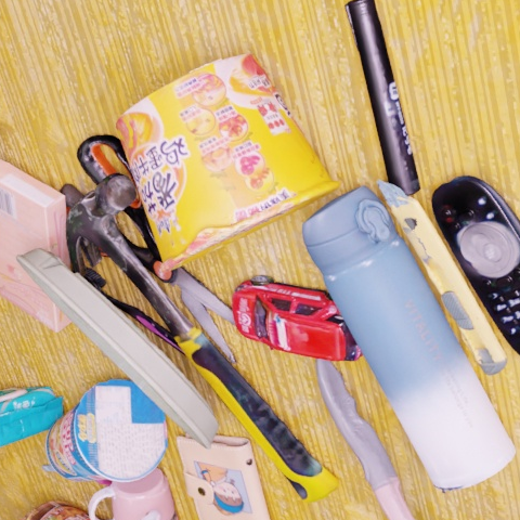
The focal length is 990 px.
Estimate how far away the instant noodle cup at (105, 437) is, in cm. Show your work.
Edge pixels: (46, 436), (167, 436)
Physical size across the view ~ 11.8 cm
Apparent size = 167 - 46 = 121 px
Distance from the camera = focal length * physical size / apparent size = 990 * 11.8 / 121 = 96.5 cm
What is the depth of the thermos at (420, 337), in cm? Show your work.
Edge pixels: (332, 200), (484, 480)
Physical size across the view ~ 22.4 cm
Apparent size = sqrt((484 - 332)**2 + (480 - 200)**2) = 319 px
Distance from the camera = focal length * physical size / apparent size = 990 * 22.4 / 319 = 69.5 cm
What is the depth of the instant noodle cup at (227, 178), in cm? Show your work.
Edge pixels: (161, 274), (339, 184)
Physical size across the view ~ 13.9 cm
Apparent size = sqrt((339 - 161)**2 + (274 - 184)**2) = 199 px
Distance from the camera = focal length * physical size / apparent size = 990 * 13.9 / 199 = 69.2 cm
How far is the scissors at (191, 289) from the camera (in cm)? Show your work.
Edge pixels: (89, 137), (236, 362)
Physical size across the view ~ 22.8 cm
Apparent size = sqrt((236 - 89)**2 + (362 - 137)**2) = 269 px
Distance from the camera = focal length * physical size / apparent size = 990 * 22.8 / 269 = 83.9 cm
